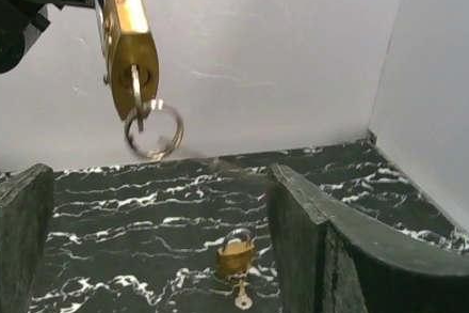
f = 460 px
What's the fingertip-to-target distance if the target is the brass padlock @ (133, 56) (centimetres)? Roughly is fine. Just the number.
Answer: 5
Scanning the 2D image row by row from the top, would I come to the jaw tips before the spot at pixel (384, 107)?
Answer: no
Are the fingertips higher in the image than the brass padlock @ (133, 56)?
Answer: no
